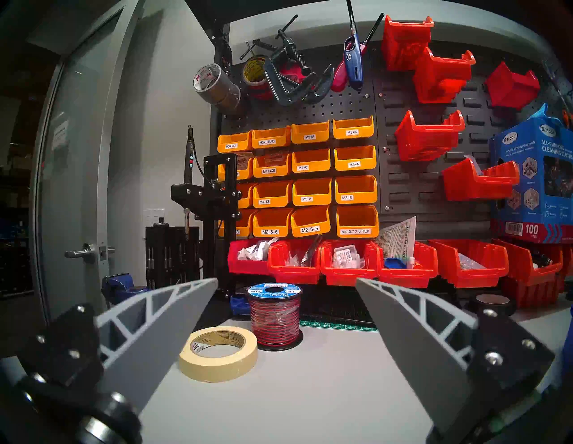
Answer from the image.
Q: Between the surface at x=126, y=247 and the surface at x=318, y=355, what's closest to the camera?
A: the surface at x=318, y=355
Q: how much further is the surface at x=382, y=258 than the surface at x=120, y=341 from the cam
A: 31.7cm
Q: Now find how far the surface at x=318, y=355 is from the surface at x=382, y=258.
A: 19.5cm
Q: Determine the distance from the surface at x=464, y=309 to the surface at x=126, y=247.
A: 123.3cm
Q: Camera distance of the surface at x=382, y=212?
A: 54.0cm
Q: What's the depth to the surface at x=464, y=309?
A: 43.2cm
